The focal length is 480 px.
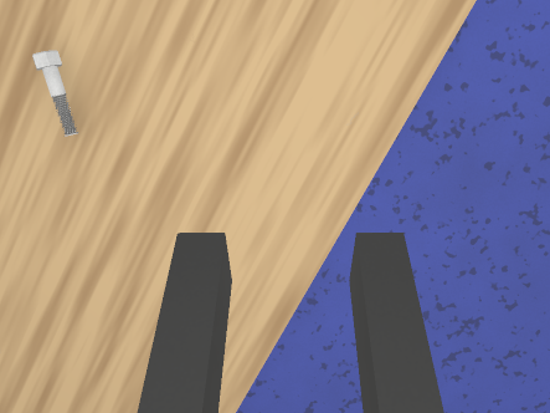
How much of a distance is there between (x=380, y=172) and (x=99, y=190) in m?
0.12

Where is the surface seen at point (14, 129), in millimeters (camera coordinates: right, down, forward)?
(-111, -33, 205)

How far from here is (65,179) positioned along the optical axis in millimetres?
210

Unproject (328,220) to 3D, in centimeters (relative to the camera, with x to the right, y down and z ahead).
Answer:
(2.4, 0.6, 20.8)

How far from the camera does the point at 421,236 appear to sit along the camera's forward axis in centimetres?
20.9

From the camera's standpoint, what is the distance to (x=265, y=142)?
0.20 meters

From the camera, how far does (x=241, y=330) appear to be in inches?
8.84

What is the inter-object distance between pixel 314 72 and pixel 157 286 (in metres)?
0.12

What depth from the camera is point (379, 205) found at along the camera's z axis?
0.21 metres

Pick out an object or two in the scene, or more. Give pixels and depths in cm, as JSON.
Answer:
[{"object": "bolt", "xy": [56, 86], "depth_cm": 19.2}]

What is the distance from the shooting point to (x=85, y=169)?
0.683 ft

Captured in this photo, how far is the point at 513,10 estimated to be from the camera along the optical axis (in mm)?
182

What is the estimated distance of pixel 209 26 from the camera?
7.46 inches
